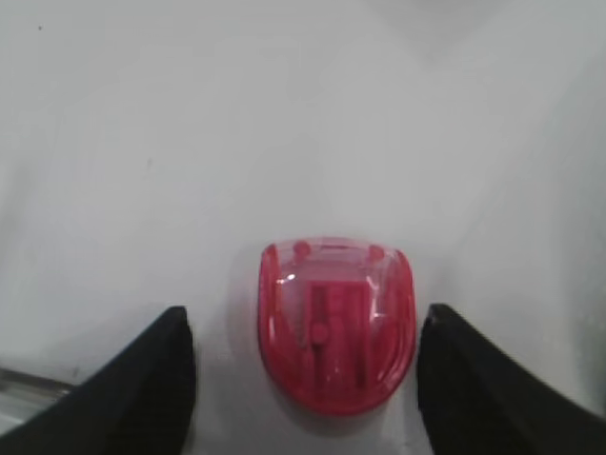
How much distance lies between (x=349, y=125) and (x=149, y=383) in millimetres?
93

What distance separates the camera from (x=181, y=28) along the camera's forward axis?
15.0 cm

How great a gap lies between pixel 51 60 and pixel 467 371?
13.0cm

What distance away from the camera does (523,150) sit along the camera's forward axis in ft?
0.522

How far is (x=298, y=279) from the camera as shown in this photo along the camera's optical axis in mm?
122

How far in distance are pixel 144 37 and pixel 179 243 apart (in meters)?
0.062

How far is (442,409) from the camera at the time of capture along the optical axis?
10.5 cm

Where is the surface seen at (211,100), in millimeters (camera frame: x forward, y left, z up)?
(146, 26, 36)

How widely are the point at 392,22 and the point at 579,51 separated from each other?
0.065 metres

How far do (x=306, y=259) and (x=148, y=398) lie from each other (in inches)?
1.92

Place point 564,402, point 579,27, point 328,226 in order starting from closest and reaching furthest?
point 564,402 < point 328,226 < point 579,27

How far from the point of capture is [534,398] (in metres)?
0.080

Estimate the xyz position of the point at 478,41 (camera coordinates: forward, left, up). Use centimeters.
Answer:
(16.7, -5.7, 6.1)

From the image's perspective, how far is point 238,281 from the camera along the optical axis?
134mm

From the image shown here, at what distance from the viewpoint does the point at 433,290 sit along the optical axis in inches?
5.62

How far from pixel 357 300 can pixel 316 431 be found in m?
0.034

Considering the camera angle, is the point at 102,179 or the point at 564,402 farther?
the point at 102,179

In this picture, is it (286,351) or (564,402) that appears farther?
(286,351)

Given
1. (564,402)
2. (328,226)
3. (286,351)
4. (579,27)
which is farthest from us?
(579,27)

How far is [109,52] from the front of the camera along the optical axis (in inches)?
5.70

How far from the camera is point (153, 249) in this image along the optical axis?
5.22 inches

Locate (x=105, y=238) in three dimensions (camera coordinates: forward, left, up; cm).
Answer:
(13.2, 5.0, -0.3)

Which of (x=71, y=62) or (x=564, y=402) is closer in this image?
(x=564, y=402)
